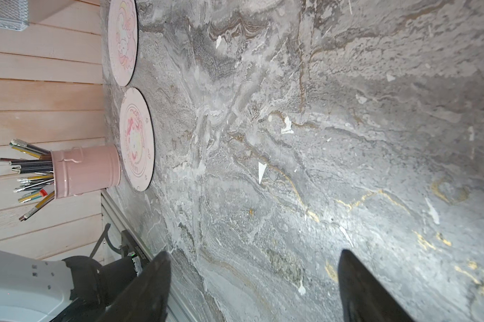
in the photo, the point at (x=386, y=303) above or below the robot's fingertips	below
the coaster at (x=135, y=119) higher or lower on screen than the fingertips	higher
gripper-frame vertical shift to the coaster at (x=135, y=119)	0.10 m down
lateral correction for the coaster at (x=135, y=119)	left
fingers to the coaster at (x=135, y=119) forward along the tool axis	0.34 m
